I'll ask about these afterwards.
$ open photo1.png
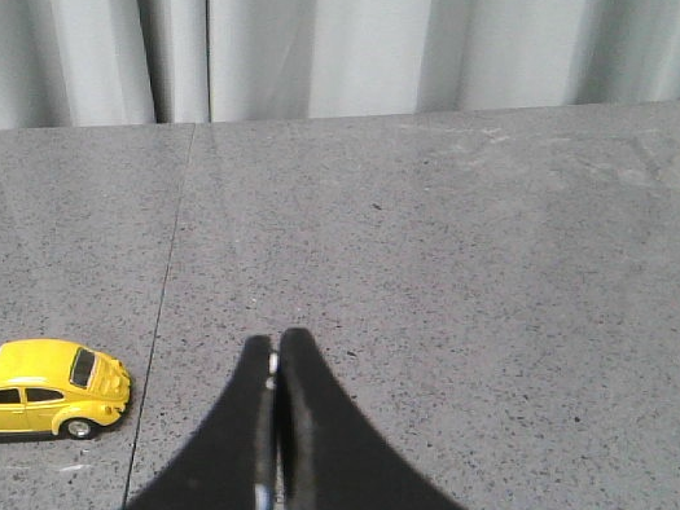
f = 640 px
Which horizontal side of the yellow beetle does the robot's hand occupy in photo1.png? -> Right.
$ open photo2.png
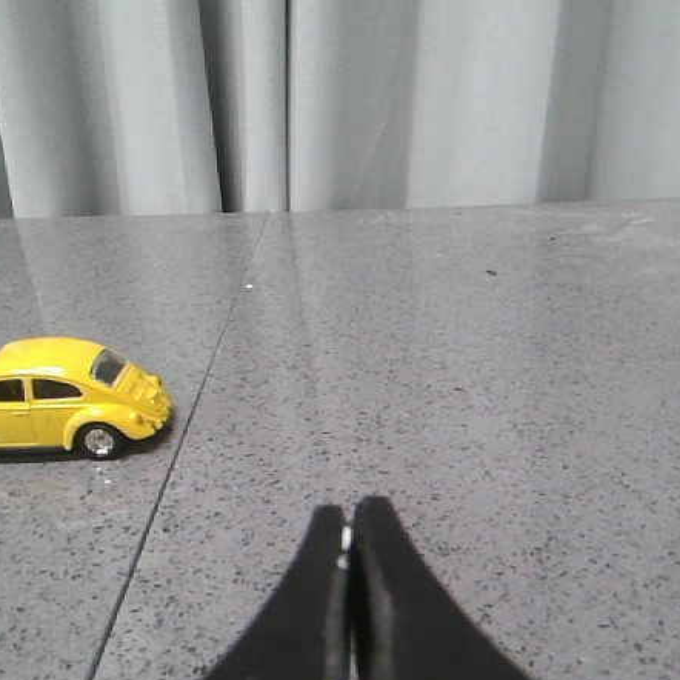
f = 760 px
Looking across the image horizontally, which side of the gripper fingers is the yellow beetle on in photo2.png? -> Left.
